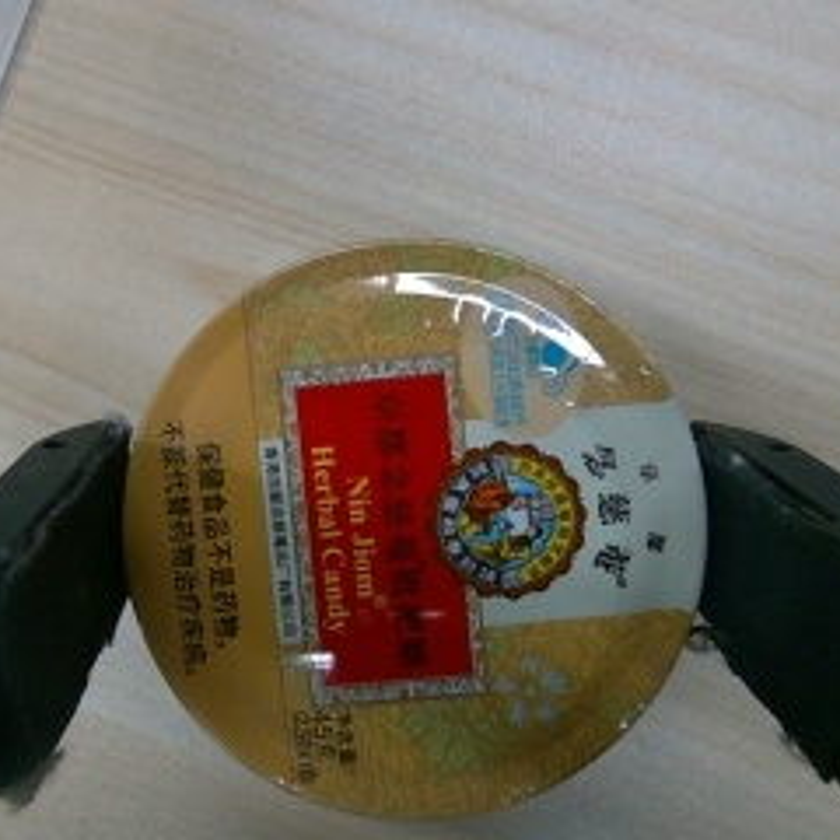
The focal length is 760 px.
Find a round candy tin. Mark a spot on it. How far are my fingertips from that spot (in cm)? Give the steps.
Where the fingertips would meet: pixel (397, 478), depth ~ 11.2 cm
Round candy tin: pixel (414, 533), depth ~ 7.7 cm
Forward = object depth - fingertip depth = 7.7 - 11.2 = -3.5 cm
Right of the fingertips ~ -0.1 cm
Down from the fingertips ~ 0.3 cm
Total distance = sqrt(forward**2 + right**2 + down**2) = sqrt((-3.5)**2 + (-0.1)**2 + 0.3**2) = 3.5 cm
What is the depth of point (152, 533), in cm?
7.9
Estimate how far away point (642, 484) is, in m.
0.076
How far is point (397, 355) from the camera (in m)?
0.077
